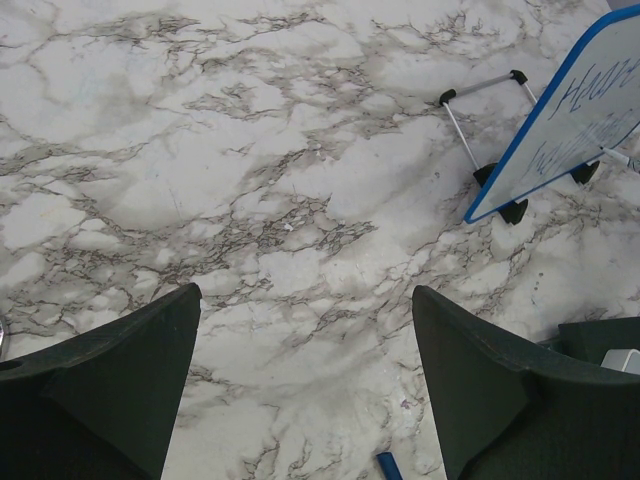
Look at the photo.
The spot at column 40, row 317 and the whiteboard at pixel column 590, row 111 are 19.4 inches apart.
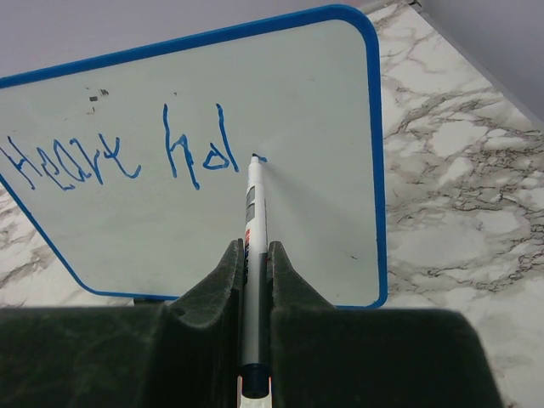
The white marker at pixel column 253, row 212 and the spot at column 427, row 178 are 9.4 inches apart.
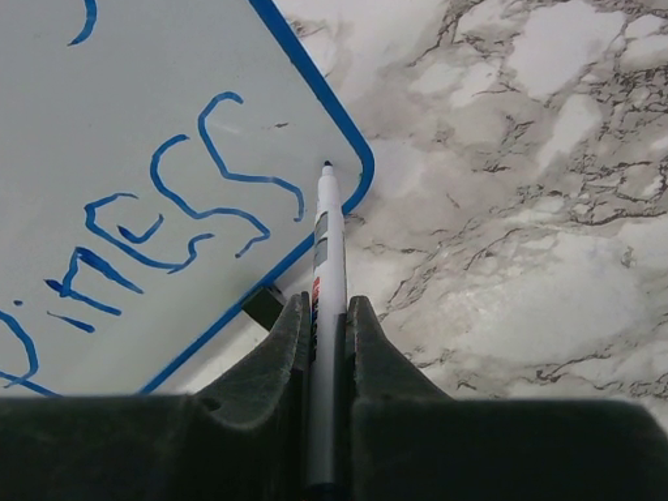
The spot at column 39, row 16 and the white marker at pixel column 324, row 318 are 4.0 inches apart.
